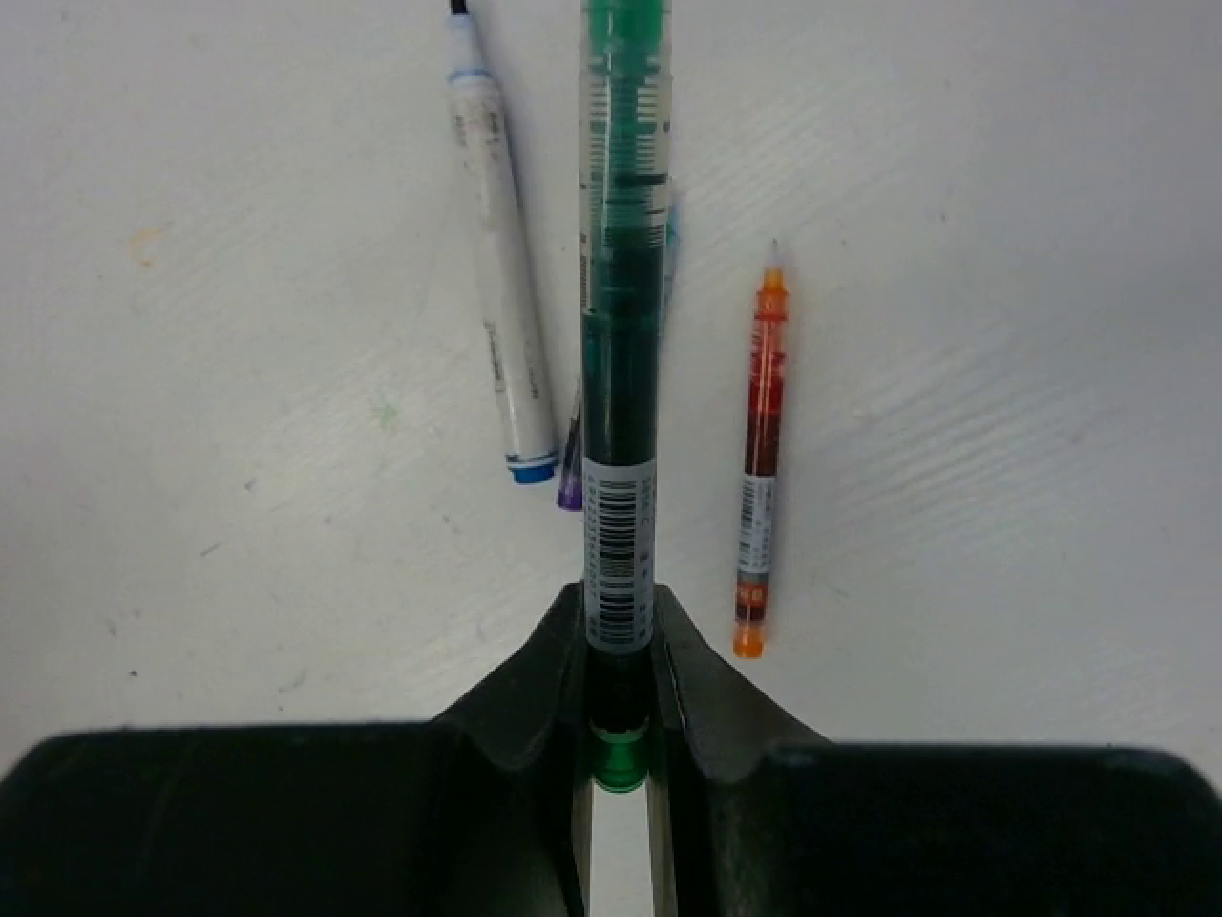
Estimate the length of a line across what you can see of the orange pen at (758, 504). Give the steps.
Physical span: about 12.4 cm
Edges: (749, 658), (775, 241)
Span in pixels = sqrt((775 - 749)^2 + (658 - 241)^2) = 418 px
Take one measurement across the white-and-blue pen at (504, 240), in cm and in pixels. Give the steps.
Physical span: about 1.5 cm
Edges: (474, 245), (525, 237)
Span in pixels = sqrt((525 - 474)^2 + (245 - 237)^2) = 52 px
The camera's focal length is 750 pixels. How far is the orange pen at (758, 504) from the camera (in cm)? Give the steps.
Distance = focal length * physical span / span in pixels = 750 * 12.4 / 418 = 22.2 cm
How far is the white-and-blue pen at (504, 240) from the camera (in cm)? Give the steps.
Distance = focal length * physical span / span in pixels = 750 * 1.5 / 52 = 21.6 cm
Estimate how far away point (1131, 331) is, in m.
0.19
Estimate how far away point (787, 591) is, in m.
0.23
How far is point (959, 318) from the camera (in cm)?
20.2
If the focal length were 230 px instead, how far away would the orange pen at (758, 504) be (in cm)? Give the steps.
Distance = focal length * physical span / span in pixels = 230 * 12.4 / 418 = 6.8 cm
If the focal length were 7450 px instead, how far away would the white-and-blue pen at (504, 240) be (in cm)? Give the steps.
Distance = focal length * physical span / span in pixels = 7450 * 1.5 / 52 = 214.9 cm
